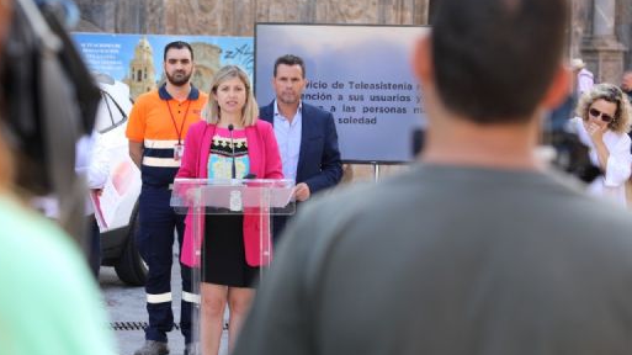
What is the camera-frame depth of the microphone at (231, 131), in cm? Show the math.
Edge pixels: (230, 124), (232, 178)
Physical size across the view ~ 28.4 cm
Size in the image = sqrt((232 - 230)**2 + (178 - 124)**2) = 54 px
Focal length ~ 2500 px
Depth = focal length * physical size / size in the image = 2500 * 28.4 / 54 = 1314.8 cm
